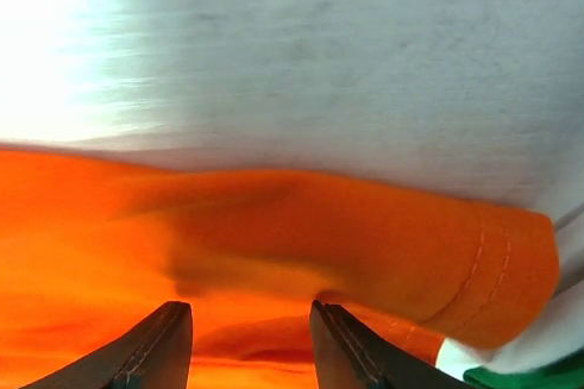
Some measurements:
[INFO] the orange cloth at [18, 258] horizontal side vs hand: Left
